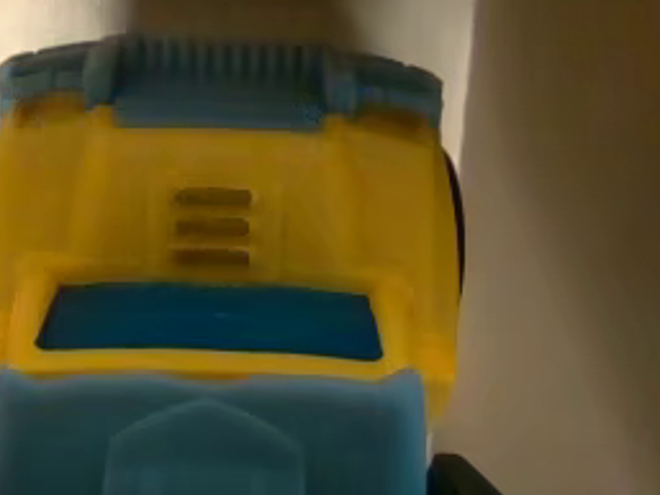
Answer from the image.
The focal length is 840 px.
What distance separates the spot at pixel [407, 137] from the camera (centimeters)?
9.3
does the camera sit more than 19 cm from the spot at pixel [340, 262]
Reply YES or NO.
NO
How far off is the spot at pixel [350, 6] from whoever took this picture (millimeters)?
169
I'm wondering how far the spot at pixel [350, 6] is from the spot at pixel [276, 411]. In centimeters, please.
11.2
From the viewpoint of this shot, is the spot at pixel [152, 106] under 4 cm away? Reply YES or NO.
NO
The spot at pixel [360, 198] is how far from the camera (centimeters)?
8.9
